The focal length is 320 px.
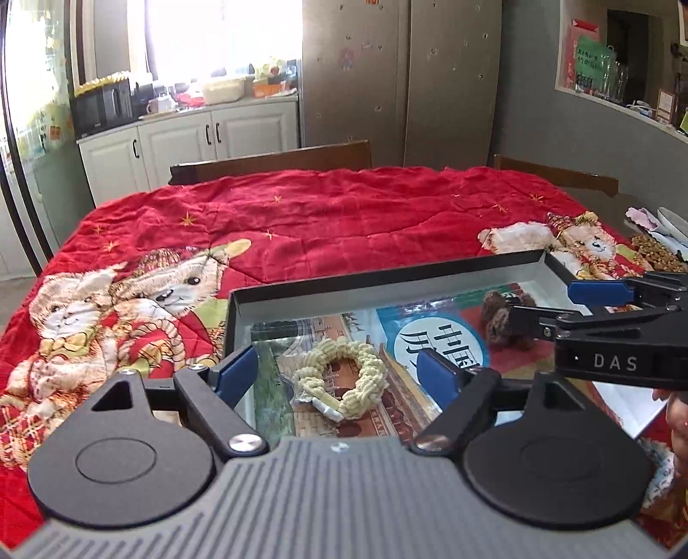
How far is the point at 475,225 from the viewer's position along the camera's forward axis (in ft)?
1.350

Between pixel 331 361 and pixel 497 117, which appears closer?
pixel 331 361

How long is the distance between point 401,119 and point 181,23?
1613mm

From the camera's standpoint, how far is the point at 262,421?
189 millimetres

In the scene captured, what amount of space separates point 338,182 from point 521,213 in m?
0.304

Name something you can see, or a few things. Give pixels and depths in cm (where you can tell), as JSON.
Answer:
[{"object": "shallow metal tray", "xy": [387, 277], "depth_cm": 27.0}, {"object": "cream braided hair ring", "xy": [340, 379]}]

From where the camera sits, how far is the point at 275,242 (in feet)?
1.216

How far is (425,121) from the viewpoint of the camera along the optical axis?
1.282 m

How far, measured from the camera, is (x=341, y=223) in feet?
1.330

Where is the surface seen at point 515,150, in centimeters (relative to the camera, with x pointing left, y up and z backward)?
(-83.3, 58.7, -128.5)

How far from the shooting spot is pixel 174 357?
23.2 cm

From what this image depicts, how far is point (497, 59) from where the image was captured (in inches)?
44.18

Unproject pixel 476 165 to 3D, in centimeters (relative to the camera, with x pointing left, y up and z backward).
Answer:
(-67.6, 53.7, -143.0)

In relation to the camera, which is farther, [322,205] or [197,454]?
[322,205]

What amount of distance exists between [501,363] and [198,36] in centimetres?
227.9

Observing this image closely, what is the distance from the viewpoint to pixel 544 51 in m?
0.904
